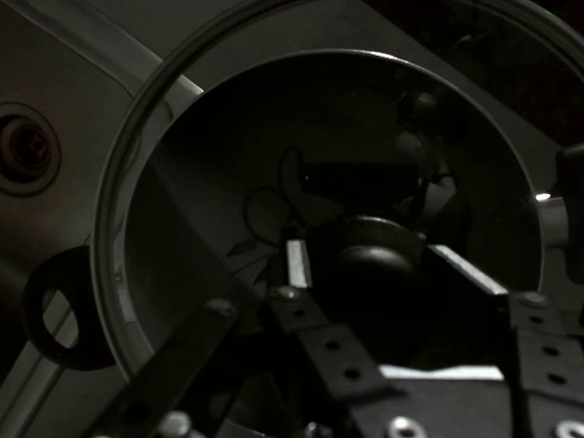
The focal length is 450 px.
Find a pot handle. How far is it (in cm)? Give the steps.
Location: (62, 274)
Endpoints: (49, 259), (75, 368)
Span in pixels = √((75 - 49)² + (368 - 259)²) = 112 px
True span ≈ 7.8 cm
Depth = focal length · true span / span in pixels = 450 · 7.8 / 112 = 31.3 cm
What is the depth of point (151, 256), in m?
0.224
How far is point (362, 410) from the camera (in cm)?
7.6
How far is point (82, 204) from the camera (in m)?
0.572
